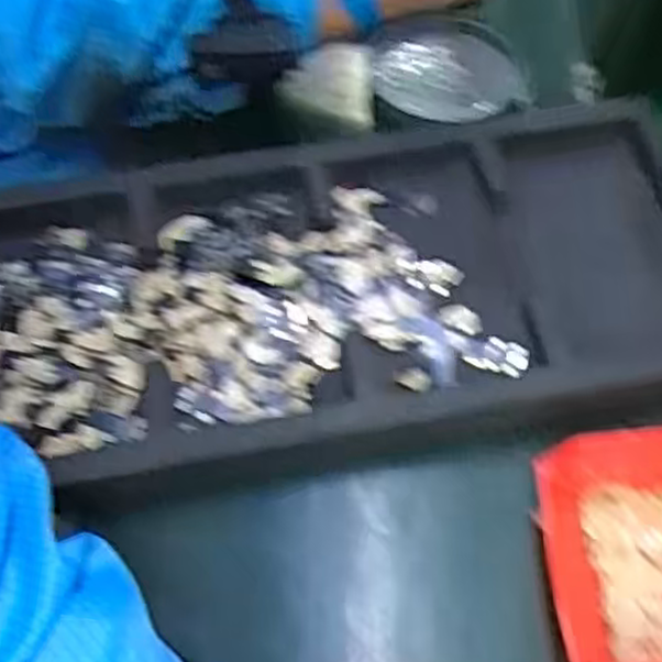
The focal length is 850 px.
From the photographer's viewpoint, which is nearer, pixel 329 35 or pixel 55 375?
pixel 55 375

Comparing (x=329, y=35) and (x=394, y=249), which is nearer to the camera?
(x=394, y=249)

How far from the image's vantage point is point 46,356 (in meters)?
0.510

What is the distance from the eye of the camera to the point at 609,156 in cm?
57.7

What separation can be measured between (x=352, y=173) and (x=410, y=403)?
0.588ft

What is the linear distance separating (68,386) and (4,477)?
124 millimetres

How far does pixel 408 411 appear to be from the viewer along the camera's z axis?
478 millimetres

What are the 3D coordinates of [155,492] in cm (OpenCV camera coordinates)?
(-9.5, 8.8, 46.5)

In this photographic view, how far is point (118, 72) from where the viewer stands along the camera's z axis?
0.600 meters

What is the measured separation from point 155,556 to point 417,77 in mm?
432

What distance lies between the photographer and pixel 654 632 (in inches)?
16.64

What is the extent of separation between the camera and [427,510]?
0.473m

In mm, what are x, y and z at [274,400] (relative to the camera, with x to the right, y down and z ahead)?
(-33, 41, 498)

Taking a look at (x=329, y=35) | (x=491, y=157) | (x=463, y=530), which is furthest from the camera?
(x=329, y=35)

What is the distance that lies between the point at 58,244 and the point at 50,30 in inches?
5.79

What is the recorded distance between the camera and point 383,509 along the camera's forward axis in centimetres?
47.2

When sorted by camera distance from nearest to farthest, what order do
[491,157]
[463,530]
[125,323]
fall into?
[463,530] → [125,323] → [491,157]

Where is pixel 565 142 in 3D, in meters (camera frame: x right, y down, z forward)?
(0.159, -0.127, 0.579)

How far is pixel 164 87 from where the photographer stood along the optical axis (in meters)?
0.601

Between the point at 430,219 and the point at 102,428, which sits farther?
the point at 430,219

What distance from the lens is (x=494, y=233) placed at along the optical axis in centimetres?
56.5

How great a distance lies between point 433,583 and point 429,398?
10.3 centimetres

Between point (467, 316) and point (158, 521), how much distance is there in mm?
221
